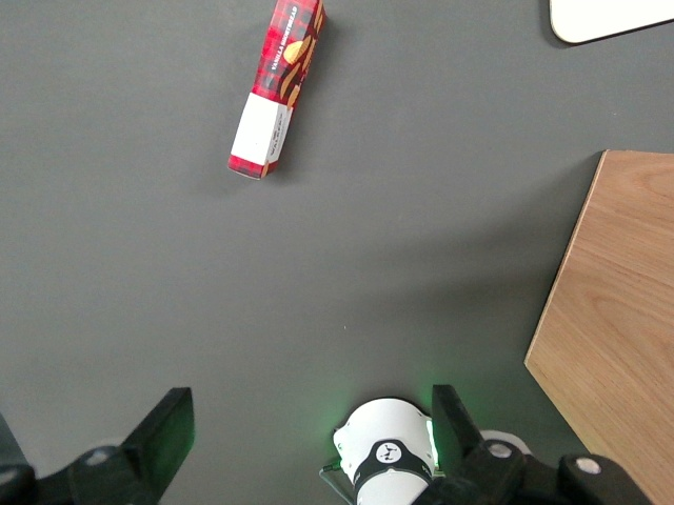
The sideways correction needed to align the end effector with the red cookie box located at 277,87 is 5.6 cm to the left.
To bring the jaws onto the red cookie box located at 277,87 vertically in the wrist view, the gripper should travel 19.1 cm up.
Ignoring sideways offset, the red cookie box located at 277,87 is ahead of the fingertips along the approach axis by 32.7 cm.
